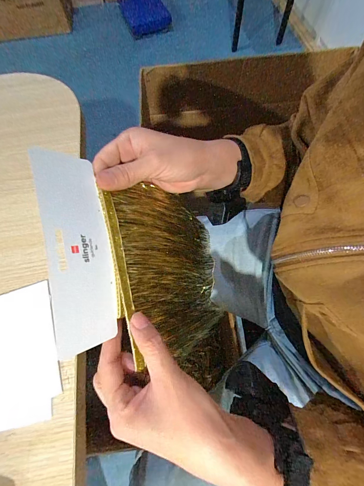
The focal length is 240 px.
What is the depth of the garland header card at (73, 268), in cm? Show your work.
Opposite edges: (62, 153), (89, 349)
True span ≈ 16.5 cm
Apparent span = √((89 - 62)² + (349 - 153)²) = 198 px
Depth = focal length × true span / apparent span = 240 × 16.5 / 198 = 20.0 cm
